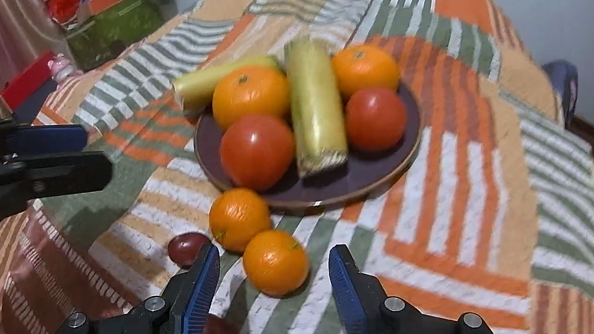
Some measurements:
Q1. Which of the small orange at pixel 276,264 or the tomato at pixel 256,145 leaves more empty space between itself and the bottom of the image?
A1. the tomato

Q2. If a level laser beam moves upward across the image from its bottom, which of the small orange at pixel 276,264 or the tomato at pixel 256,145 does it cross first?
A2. the small orange

